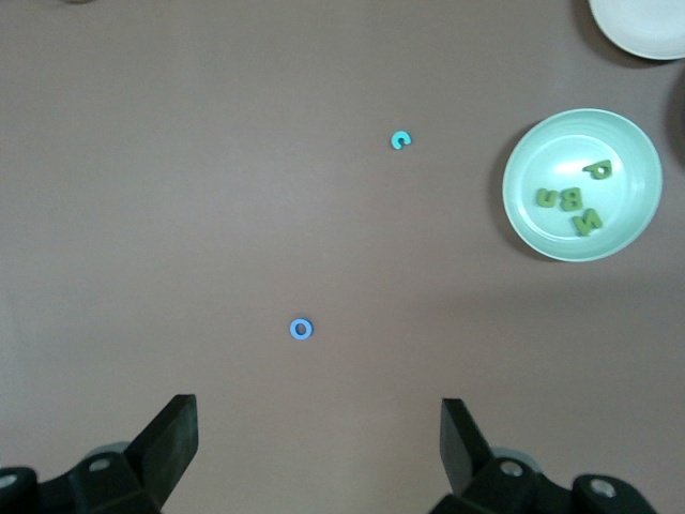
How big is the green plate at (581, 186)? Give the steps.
Real size ≈ 19.7 cm
Opposite edges: (503, 185), (660, 185)
Size in pixels = 660 - 503 = 157 px
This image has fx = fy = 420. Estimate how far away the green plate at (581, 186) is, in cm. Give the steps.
Distance = focal length * real size / size in pixels = 420 * 19.7 / 157 = 52.7 cm
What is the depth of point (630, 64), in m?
0.538
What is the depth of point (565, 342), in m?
0.592
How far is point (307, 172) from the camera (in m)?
0.601
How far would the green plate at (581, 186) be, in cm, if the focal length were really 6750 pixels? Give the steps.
Distance = focal length * real size / size in pixels = 6750 * 19.7 / 157 = 847.0 cm
